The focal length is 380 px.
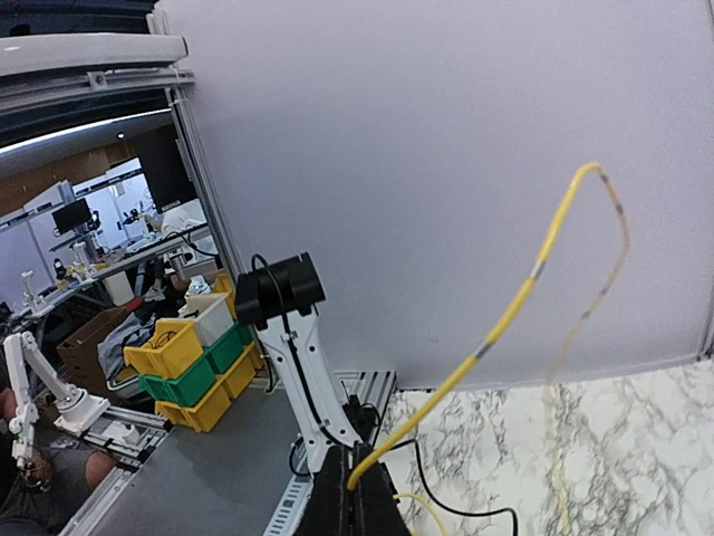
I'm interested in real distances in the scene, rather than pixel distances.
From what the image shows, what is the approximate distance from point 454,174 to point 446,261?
16.3 cm

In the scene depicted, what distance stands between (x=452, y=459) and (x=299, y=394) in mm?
358

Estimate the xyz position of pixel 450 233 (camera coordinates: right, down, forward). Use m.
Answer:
(0.182, -0.056, 0.670)

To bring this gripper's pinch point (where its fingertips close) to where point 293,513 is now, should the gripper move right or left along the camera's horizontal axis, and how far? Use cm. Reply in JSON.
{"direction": "left", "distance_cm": 9.0}

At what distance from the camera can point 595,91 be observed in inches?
19.17

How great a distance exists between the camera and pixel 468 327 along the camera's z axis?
2.419ft

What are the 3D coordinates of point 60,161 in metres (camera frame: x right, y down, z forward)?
(-3.336, -1.206, 3.507)

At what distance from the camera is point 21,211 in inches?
104.79

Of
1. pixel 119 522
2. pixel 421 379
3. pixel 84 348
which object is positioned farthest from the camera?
pixel 84 348

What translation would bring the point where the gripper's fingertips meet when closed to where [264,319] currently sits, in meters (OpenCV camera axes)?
(-0.083, 0.002, 0.278)

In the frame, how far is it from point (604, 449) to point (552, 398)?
15.7 centimetres

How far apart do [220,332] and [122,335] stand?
35.32 inches

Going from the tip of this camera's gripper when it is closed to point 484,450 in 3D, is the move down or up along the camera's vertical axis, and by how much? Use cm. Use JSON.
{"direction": "down", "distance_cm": 25.8}

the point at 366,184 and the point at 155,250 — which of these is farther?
the point at 155,250

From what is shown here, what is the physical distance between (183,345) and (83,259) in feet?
8.696

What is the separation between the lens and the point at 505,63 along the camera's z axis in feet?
1.697

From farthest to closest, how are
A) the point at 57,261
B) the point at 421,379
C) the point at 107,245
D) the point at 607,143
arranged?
the point at 107,245 → the point at 57,261 → the point at 421,379 → the point at 607,143

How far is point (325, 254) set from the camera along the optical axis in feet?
2.510

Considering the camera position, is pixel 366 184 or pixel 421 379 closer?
pixel 366 184

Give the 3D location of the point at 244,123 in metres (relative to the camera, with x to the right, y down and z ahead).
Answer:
(-0.198, -0.273, 0.691)

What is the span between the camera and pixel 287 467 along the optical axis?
2.117 ft

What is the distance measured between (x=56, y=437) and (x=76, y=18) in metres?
3.351

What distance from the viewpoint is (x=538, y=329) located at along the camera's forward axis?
0.691 meters

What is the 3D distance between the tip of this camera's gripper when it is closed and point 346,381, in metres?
0.788

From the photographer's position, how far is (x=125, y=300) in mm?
2906

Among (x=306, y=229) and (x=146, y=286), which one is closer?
(x=306, y=229)

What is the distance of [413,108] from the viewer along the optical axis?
0.595 m
